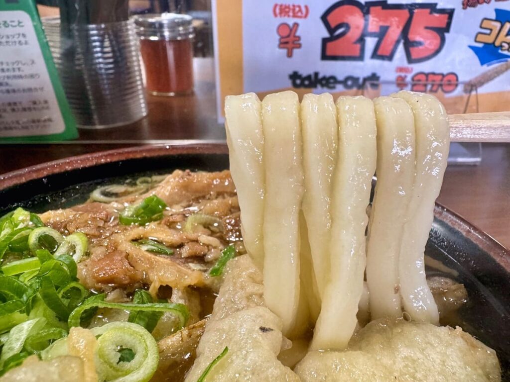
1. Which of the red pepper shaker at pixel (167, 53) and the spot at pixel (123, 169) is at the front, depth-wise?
The spot at pixel (123, 169).
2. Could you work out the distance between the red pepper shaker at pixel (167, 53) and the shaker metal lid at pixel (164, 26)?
~2.8 cm.
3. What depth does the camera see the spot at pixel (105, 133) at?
~50.7 cm.
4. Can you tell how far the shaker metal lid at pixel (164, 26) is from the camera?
~50.8 cm.
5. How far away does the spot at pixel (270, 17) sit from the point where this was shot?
~45.2 cm.
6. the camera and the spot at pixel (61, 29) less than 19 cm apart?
No.
